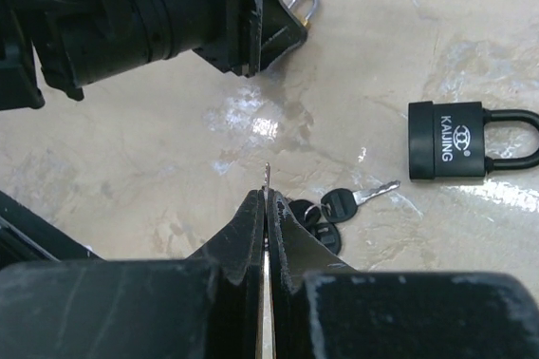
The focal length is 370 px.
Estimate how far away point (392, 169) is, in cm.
29.0
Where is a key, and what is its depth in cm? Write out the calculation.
Position in the image: (307, 214)
Endpoints: (294, 200), (316, 222)
Span in pixels = sqrt((316 - 294)**2 + (222 - 200)**2) = 31 px
Real span ~ 2.7 cm
Depth = focal length * real span / span in pixels = 370 * 2.7 / 31 = 32.2 cm
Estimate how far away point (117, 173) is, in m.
0.433
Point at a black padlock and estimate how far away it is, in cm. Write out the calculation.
Position in the image: (445, 131)
Endpoints: (482, 103), (482, 177)
Span in pixels = 177 - 103 = 74 px
Real span ~ 5.0 cm
Depth = focal length * real span / span in pixels = 370 * 5.0 / 74 = 25.0 cm
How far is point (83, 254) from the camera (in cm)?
43.2
